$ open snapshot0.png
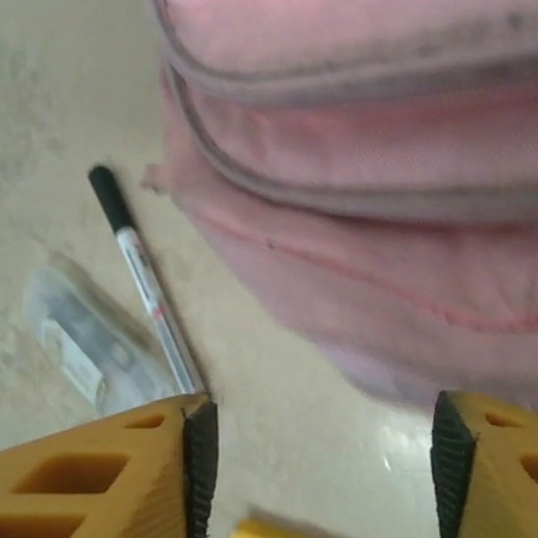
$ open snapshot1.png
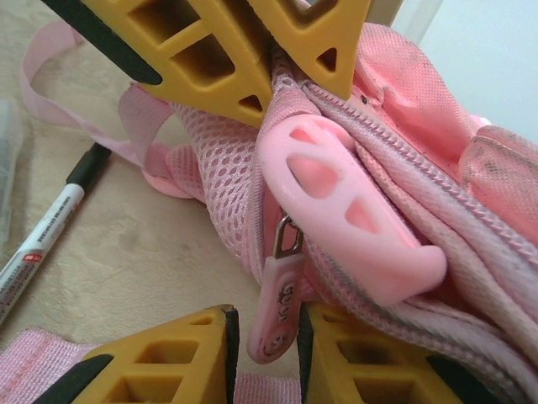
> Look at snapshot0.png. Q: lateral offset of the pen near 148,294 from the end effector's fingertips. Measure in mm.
91 left
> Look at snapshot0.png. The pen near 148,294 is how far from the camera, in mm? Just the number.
285
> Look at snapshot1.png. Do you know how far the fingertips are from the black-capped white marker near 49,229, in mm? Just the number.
122
